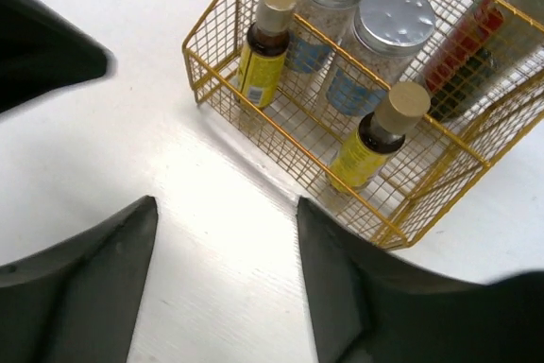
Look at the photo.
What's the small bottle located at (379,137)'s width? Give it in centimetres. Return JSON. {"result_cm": 4}
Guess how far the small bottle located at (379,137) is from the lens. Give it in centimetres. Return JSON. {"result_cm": 27}
